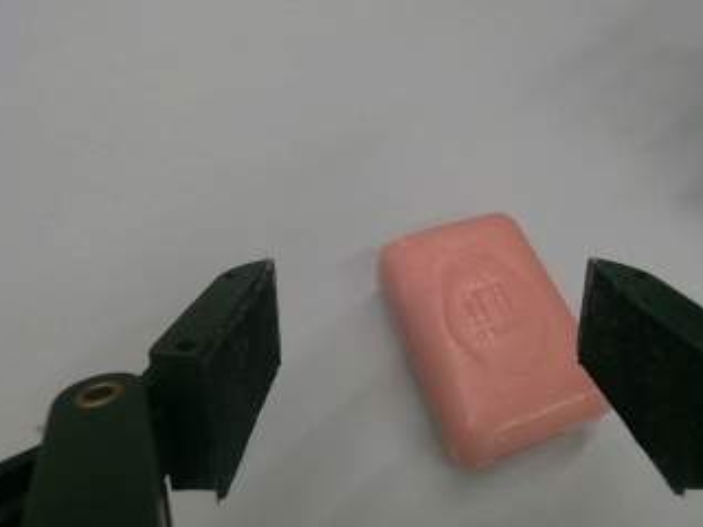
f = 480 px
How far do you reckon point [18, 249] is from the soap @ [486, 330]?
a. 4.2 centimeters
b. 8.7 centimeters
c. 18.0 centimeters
c
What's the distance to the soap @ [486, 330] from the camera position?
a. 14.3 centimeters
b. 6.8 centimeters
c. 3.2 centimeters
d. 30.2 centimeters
a
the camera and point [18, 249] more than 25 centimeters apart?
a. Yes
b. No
b
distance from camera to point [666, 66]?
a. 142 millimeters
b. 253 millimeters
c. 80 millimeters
b
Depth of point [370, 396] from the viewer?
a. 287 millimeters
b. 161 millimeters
b
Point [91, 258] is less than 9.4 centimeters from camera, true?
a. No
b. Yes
a
